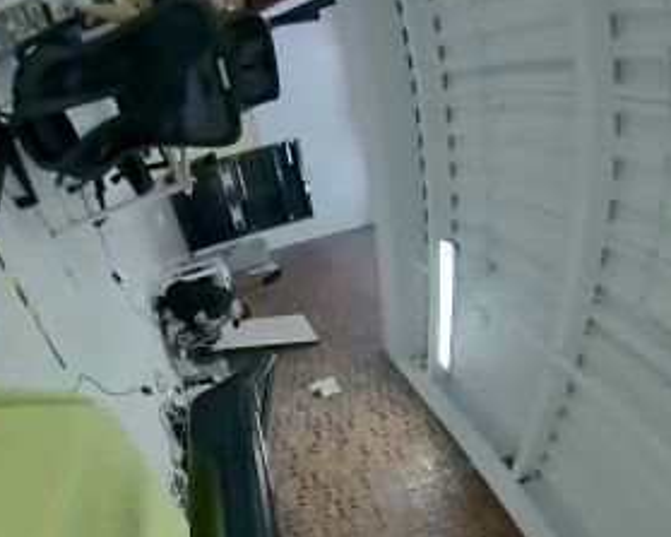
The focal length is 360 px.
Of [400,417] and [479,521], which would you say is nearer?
[479,521]

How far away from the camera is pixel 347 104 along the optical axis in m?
7.519

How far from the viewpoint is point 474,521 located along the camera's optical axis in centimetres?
250.7

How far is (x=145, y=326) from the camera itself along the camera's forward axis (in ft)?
8.853

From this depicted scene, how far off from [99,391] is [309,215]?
24.483ft

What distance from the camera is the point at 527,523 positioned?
8.020ft

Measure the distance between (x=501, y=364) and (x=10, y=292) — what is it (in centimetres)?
355.8

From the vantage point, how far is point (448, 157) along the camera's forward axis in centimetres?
341.9

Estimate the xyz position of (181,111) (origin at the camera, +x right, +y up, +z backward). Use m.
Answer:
(-0.487, 0.560, -1.207)

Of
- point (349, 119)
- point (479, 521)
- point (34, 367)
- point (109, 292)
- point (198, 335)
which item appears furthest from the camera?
point (349, 119)

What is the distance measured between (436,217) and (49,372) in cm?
332.7

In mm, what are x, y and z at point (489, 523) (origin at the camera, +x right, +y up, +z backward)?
(1374, -1919, -2471)

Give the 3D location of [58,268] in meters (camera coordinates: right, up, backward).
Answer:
(-1.333, 0.088, -1.517)

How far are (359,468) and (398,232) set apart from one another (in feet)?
7.869

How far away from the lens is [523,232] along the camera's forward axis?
278.1 cm

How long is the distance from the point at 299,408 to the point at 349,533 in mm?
1650

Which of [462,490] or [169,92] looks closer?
[169,92]

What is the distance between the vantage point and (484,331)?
3404 millimetres

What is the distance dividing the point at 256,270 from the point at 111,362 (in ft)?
18.577

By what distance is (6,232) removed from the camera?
44.88 inches

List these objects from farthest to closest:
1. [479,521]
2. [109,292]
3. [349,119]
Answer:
[349,119] > [479,521] > [109,292]

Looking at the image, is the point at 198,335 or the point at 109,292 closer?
the point at 109,292

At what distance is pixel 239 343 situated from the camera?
15.687 ft
